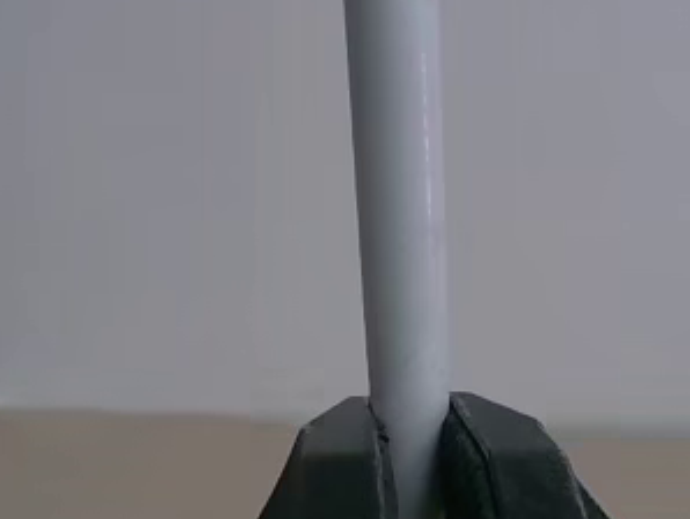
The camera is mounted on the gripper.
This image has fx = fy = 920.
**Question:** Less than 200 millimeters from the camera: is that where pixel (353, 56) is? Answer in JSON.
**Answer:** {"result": true}

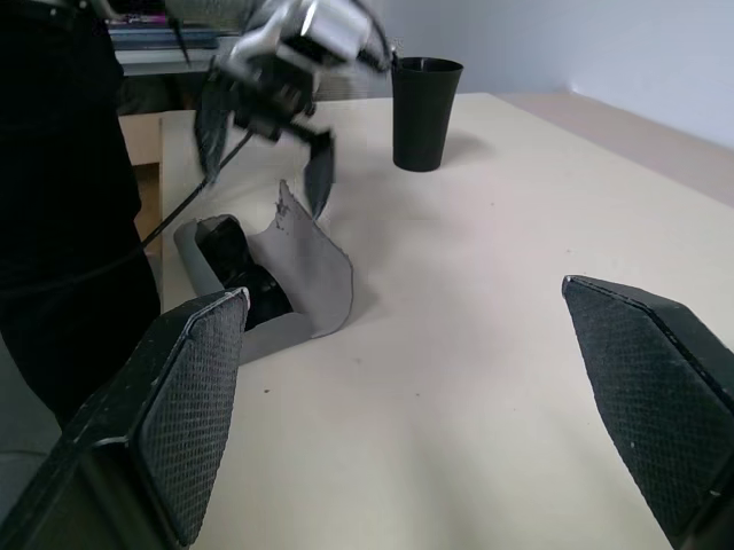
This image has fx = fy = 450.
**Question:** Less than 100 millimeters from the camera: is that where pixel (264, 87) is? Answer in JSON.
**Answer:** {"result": false}

